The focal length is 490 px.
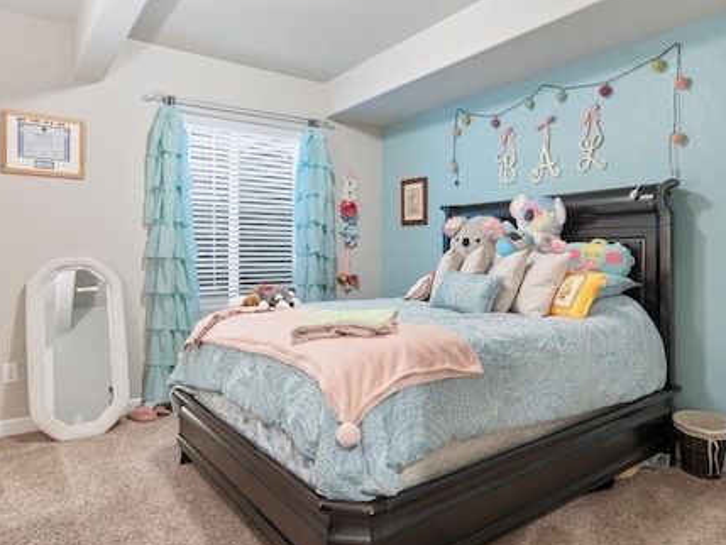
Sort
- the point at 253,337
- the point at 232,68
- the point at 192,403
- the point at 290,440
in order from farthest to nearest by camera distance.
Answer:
the point at 232,68, the point at 192,403, the point at 253,337, the point at 290,440

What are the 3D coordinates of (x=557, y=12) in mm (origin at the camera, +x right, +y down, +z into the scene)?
(990, -1322, 2398)

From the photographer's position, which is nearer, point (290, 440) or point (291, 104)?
point (290, 440)

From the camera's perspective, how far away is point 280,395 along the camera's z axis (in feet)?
5.74

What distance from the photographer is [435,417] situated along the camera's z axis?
1610 mm

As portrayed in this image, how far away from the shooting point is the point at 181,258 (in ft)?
11.6

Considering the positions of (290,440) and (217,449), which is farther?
(217,449)

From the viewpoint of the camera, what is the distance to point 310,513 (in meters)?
1.57

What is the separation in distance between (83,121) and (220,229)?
1184 mm

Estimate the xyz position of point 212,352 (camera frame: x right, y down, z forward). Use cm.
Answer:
(-71, 38, 235)

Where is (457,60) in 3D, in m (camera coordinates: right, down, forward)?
(0.59, -1.33, 2.98)

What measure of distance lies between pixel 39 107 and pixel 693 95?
153 inches

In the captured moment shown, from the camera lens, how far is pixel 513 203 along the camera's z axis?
316 cm

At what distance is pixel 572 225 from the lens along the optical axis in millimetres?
3029

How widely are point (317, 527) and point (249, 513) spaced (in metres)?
0.50

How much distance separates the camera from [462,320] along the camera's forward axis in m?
2.34

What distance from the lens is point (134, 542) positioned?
1.93m

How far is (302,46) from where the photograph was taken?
3.47m

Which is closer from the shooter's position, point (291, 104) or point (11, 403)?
point (11, 403)

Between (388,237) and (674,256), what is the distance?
2.49 metres

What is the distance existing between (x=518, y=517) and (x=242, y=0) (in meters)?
3.00

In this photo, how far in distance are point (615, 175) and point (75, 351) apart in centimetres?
358

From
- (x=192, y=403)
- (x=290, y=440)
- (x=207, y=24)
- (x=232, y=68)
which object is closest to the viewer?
(x=290, y=440)
